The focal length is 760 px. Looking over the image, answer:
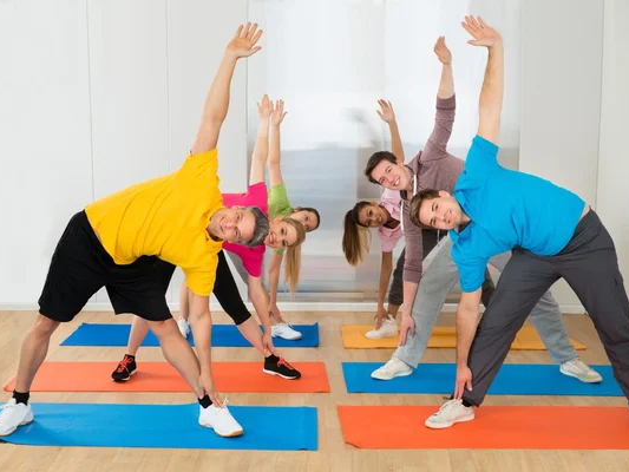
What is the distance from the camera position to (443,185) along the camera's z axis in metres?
3.72

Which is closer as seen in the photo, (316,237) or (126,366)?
(126,366)

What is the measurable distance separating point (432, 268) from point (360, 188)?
1.79 metres

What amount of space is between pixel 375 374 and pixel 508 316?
92 centimetres

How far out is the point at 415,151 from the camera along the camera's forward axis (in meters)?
5.31

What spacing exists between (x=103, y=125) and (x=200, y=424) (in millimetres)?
2738

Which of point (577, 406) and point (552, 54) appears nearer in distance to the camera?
point (577, 406)

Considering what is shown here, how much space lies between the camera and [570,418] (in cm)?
326

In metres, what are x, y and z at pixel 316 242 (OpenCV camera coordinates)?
(0.02, 0.05, 5.40)

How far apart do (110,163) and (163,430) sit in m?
2.60

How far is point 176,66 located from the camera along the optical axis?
5154mm

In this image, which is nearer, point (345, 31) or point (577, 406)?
point (577, 406)

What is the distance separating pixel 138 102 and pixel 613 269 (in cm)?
339

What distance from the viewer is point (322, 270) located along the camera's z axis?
5426mm

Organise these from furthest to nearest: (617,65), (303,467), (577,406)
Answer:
(617,65) → (577,406) → (303,467)

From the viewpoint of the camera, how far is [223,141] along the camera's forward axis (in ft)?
17.2

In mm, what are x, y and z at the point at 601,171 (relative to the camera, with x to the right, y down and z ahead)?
(1940, -435, 5131)

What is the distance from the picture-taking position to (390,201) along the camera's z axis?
14.4 feet

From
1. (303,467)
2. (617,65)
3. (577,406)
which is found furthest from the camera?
(617,65)

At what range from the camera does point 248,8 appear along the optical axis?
5169 millimetres

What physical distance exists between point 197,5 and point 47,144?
1.39 meters

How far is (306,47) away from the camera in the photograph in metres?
5.26

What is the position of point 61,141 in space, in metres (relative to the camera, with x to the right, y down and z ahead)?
(-1.73, -0.65, 5.16)
